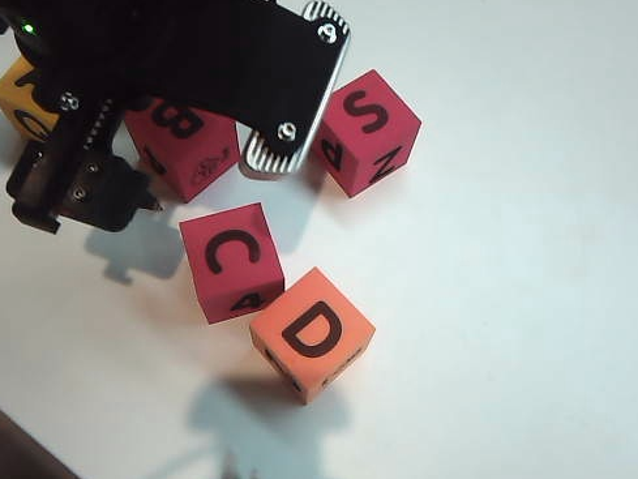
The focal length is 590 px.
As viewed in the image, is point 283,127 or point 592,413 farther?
point 592,413

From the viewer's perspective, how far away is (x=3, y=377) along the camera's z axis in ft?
1.160

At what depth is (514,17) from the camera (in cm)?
48.2

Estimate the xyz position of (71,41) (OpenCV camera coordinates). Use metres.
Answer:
(-0.089, -0.071, 0.215)

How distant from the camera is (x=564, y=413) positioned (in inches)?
14.28

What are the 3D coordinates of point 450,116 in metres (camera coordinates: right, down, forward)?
(0.096, -0.090, 0.443)

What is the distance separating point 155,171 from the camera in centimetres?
40.7

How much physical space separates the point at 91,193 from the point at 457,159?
271 mm

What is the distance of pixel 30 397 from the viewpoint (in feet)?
1.148

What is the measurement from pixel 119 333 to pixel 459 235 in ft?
0.762

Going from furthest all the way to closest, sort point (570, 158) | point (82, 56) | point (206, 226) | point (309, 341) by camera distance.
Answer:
point (570, 158) → point (206, 226) → point (309, 341) → point (82, 56)

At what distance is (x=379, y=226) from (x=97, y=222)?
0.209 metres

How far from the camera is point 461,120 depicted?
1.449ft

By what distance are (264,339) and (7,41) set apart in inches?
12.53

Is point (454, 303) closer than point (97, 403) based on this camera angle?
No

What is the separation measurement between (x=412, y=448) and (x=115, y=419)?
0.584 feet

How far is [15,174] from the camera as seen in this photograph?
25.7 centimetres

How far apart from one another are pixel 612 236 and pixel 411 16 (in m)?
0.224

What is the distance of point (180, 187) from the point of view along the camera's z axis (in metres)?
0.383

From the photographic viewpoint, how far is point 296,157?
23.3 cm

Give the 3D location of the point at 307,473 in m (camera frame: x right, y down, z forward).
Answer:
(-0.007, 0.136, 0.341)

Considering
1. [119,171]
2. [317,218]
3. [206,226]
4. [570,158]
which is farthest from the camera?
[570,158]

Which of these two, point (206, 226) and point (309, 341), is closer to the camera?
point (309, 341)
